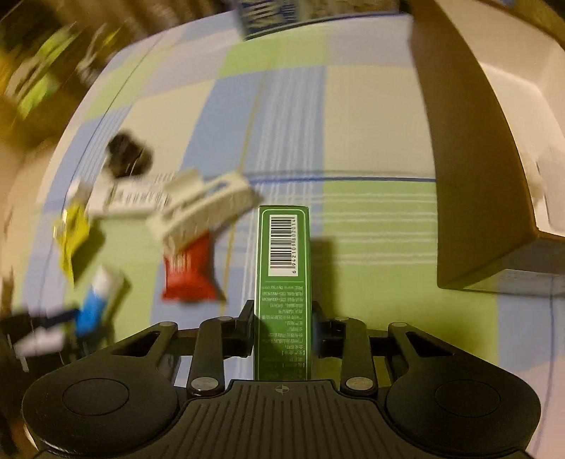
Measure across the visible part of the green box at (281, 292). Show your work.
Real span ≈ 2.6 cm
Endpoints: (255, 292), (310, 293)
Apparent span = sqrt((310 - 255)^2 + (293 - 292)^2) = 55 px
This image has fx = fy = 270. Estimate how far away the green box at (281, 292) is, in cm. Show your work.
Distance from the camera = focal length * real span / apparent span = 270 * 2.6 / 55 = 12.8 cm
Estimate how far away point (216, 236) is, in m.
0.223
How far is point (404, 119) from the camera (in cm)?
22.7
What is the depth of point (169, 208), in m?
0.196
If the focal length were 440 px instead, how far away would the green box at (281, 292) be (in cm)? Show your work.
Distance from the camera = focal length * real span / apparent span = 440 * 2.6 / 55 = 20.8 cm
